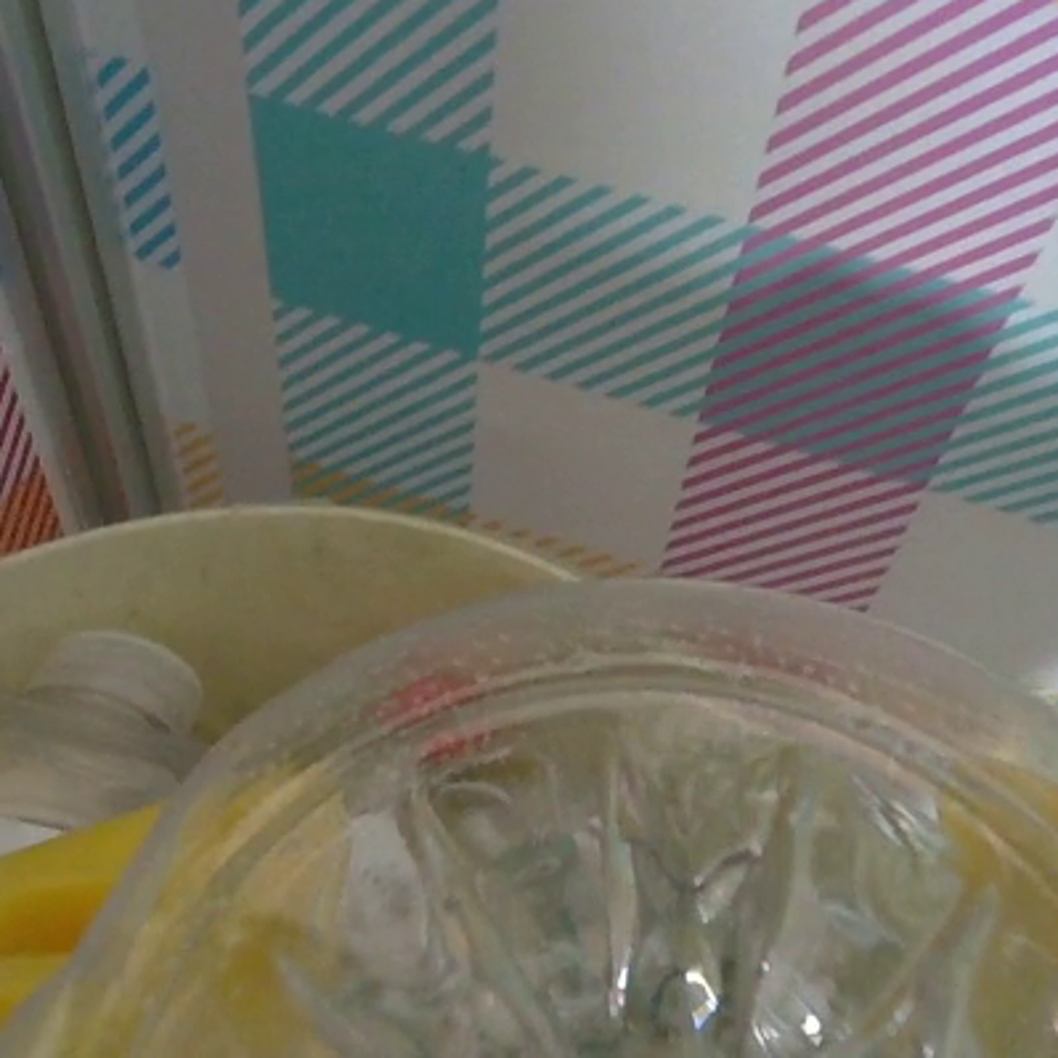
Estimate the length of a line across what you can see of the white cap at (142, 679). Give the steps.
True size ≈ 3.8 cm
Edge pixels: (51, 651), (200, 698)
Size in the image = √((200 − 51)² + (698 − 651)²) = 156 px
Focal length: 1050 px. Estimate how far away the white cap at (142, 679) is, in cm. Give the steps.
Distance = focal length × true size ÷ size in the image = 1050 × 3.8 ÷ 156 = 25.6 cm
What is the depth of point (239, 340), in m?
0.43
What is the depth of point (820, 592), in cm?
43.2
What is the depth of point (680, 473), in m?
0.41
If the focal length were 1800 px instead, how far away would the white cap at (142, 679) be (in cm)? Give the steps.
Distance = focal length × true size ÷ size in the image = 1800 × 3.8 ÷ 156 = 43.8 cm
